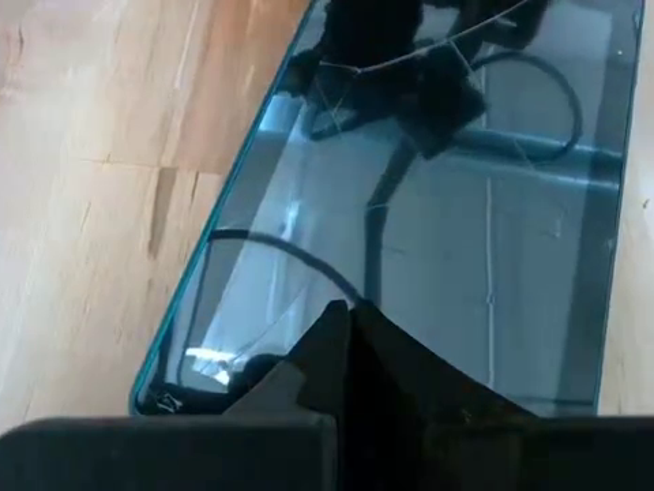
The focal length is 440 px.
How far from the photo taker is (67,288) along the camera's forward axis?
110mm

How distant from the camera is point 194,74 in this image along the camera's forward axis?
0.138 m

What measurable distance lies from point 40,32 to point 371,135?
0.339ft

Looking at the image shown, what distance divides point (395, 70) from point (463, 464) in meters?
0.120

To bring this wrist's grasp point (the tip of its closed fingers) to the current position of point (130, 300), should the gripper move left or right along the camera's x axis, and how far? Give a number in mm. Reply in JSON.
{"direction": "left", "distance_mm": 57}

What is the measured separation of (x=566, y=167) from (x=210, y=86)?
0.367 ft

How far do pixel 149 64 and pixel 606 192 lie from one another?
145 mm

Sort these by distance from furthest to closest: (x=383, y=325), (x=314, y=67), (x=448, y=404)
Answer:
(x=314, y=67)
(x=383, y=325)
(x=448, y=404)

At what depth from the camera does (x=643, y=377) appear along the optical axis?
0.384ft

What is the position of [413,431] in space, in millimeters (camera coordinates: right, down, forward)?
(12, 26, 63)

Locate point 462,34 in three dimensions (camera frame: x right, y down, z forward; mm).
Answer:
(44, -69, 146)

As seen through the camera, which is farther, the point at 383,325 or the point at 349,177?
the point at 349,177

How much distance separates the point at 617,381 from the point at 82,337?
13.8 cm

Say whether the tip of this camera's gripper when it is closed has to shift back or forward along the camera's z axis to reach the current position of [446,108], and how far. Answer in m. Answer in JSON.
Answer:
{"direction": "forward", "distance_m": 0.027}

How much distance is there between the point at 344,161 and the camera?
12.8 cm

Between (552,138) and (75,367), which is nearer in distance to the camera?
(75,367)

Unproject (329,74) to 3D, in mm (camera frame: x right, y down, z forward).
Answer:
(1, -53, 136)

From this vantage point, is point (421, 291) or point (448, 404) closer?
point (448, 404)

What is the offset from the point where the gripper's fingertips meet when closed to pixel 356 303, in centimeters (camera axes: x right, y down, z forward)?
(0.1, -0.5, 0.7)

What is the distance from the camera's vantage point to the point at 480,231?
126 mm

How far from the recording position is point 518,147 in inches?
5.31

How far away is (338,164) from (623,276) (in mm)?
87

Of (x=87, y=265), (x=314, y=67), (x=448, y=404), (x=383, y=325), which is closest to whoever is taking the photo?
(x=448, y=404)

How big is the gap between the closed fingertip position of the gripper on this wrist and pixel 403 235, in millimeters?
31

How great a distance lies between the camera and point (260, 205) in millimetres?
122

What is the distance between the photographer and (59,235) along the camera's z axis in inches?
4.50

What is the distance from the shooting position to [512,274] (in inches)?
4.85
